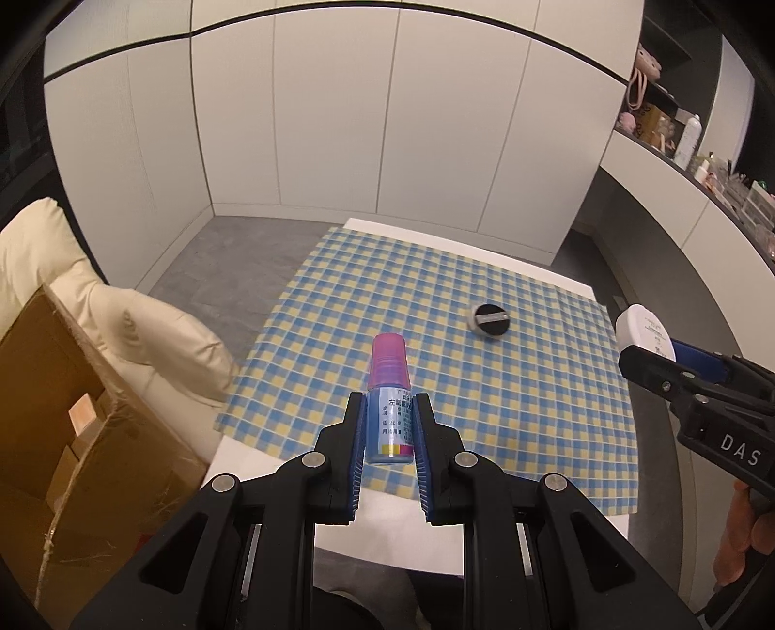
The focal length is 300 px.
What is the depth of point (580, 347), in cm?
42.3
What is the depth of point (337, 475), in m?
0.073
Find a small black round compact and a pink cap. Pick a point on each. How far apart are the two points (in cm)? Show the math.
Small black round compact: at (488, 321), depth ≈ 39.3 cm
Pink cap: at (388, 378), depth ≈ 12.2 cm
Offset in the image plane ≈ 14.5 cm
Depth offset = 39.3 - 12.2 = 27.1 cm
Straight-line distance = √(offset in the image plane² + depth offset²) = √(14.5² + 27.1²) = 30.7 cm
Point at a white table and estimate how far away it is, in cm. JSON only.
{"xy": [244, 462], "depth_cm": 27.2}
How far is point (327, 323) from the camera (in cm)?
40.2
